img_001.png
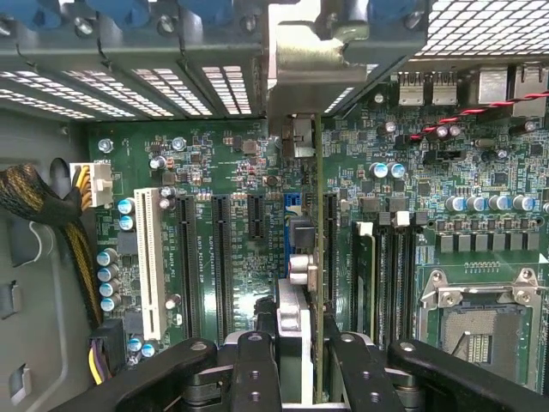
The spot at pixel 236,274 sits 7.9 inches from the camera.
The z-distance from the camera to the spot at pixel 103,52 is 3.3 inches.
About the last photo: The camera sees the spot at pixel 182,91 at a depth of 5.0 inches.
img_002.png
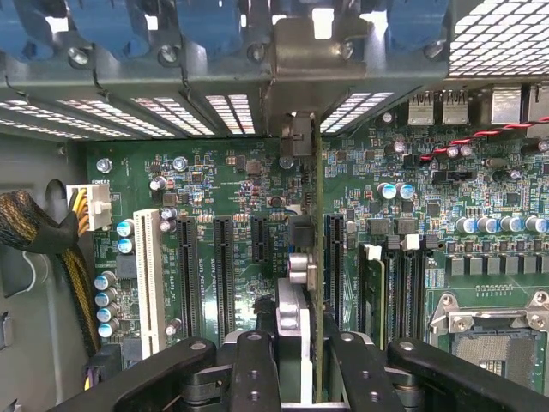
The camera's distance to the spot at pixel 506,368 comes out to 7.9 inches.
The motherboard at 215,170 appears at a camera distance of 7.4 inches.
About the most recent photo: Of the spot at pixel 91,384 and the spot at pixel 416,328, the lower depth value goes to the spot at pixel 91,384.
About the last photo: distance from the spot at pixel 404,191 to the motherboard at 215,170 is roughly 4.1 inches
